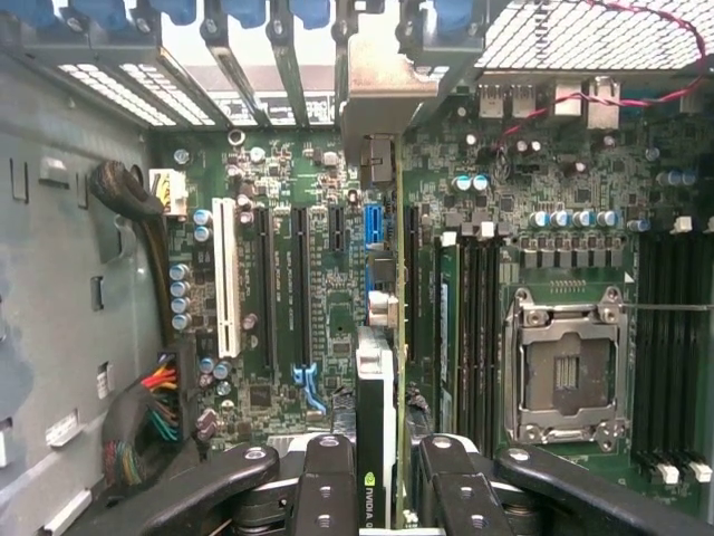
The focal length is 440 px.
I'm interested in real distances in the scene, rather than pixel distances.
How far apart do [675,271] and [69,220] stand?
31.7cm

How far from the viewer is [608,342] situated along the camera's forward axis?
0.859ft

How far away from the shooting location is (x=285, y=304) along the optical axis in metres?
0.251

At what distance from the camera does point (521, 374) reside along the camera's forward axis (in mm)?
259

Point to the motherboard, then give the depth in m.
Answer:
(290, 290), 0.251 m

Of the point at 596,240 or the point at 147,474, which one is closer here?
the point at 147,474

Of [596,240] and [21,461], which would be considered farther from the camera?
[596,240]

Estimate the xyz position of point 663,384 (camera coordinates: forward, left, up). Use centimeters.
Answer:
(26.5, -18.8, -6.8)

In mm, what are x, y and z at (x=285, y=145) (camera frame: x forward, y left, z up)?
(245, 40, 71)

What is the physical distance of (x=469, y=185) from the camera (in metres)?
0.244

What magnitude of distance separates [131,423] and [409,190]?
7.13 inches

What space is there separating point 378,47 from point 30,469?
0.582ft

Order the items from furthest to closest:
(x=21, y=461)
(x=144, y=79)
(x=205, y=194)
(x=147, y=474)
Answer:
1. (x=205, y=194)
2. (x=147, y=474)
3. (x=144, y=79)
4. (x=21, y=461)

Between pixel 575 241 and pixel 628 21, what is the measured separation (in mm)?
123

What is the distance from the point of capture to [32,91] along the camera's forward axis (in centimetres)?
14.8

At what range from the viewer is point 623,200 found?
0.257 meters

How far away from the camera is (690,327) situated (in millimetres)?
262

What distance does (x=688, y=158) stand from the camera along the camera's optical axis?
25.7cm
